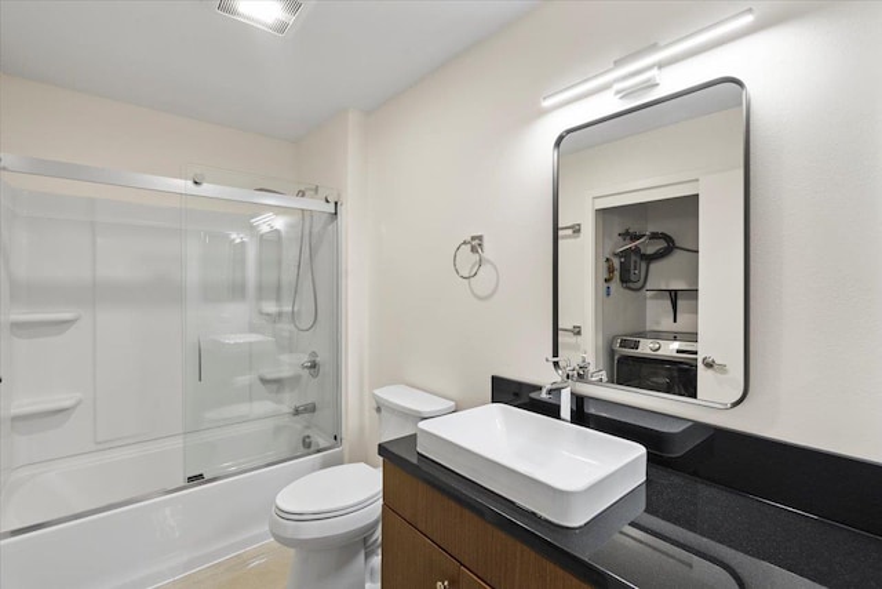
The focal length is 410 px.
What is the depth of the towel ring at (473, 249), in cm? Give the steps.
Edges: (470, 236), (470, 280)
True size ≈ 20.2 cm
Size in pixels = 280 - 236 = 44 px
Distance from the camera = focal length * true size / size in pixels = 410 * 20.2 / 44 = 188.2 cm
